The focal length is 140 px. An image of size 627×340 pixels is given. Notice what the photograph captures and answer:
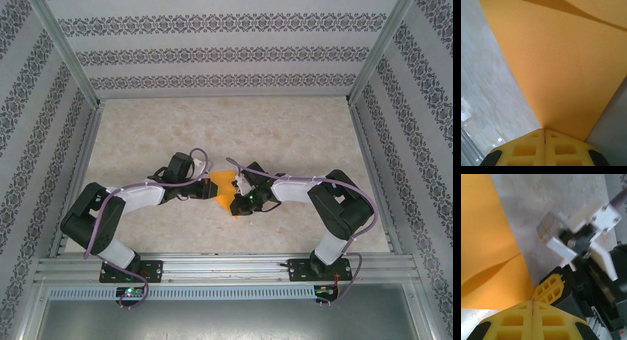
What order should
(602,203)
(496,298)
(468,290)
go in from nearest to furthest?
1. (602,203)
2. (468,290)
3. (496,298)

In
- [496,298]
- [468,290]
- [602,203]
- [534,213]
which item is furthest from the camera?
[534,213]

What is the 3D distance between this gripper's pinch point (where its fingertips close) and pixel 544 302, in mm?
74

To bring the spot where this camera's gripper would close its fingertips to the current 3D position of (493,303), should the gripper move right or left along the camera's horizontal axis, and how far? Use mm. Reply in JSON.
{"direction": "left", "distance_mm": 46}

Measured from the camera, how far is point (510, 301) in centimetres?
15.6

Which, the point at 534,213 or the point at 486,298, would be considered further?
the point at 534,213

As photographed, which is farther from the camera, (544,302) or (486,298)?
(544,302)

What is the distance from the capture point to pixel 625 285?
14.1 centimetres

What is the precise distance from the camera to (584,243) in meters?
0.111

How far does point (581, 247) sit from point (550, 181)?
177 mm

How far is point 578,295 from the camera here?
0.488 ft

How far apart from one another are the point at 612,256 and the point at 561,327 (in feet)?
0.389

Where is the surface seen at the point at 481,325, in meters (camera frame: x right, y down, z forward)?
(-0.028, 0.031, 0.059)

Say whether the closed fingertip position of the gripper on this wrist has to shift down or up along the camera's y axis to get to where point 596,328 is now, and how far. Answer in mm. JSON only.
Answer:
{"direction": "down", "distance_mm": 140}

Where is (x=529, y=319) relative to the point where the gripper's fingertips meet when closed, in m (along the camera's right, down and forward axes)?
(0.000, -0.004, -0.027)

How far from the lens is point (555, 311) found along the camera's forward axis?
0.075 metres

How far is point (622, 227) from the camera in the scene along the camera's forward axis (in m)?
0.616

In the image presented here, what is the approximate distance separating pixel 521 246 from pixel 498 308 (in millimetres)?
79

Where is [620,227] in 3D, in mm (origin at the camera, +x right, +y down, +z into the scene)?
(332, -127, 620)

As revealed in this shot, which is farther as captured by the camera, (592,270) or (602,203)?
(592,270)

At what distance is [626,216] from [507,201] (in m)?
0.583

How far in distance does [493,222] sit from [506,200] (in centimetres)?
3.6

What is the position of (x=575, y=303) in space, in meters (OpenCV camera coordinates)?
(0.033, 0.048, 0.143)

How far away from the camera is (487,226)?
0.140 meters

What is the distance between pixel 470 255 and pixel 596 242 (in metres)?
0.355

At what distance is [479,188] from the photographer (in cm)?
13.5

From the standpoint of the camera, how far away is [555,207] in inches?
9.62
